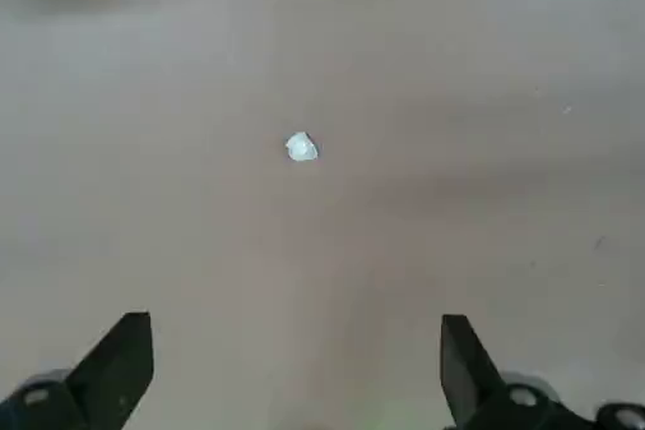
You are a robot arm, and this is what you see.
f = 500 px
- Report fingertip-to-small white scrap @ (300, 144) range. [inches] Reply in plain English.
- approx 16.6 inches
